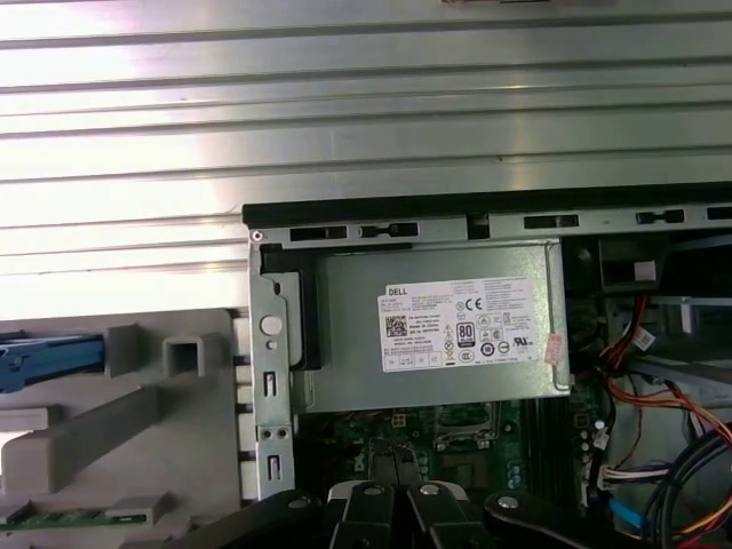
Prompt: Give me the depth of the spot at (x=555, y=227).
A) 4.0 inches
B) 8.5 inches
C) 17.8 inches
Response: B) 8.5 inches

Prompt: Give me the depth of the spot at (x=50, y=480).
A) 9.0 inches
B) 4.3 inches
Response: A) 9.0 inches

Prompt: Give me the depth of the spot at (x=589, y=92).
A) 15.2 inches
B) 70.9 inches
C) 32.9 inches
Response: A) 15.2 inches

